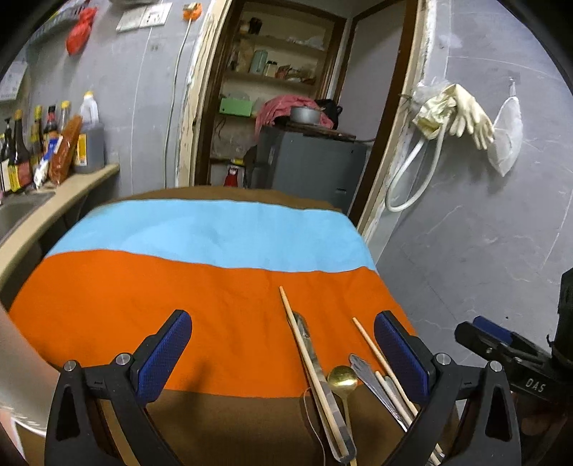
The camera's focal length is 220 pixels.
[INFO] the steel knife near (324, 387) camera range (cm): 15
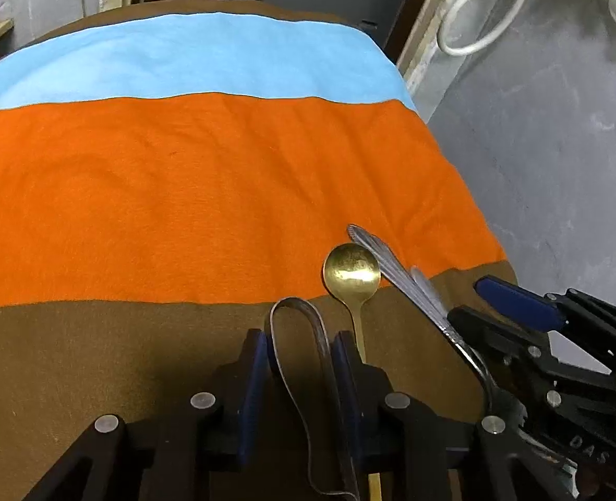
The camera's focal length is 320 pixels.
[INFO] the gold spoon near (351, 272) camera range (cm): 14
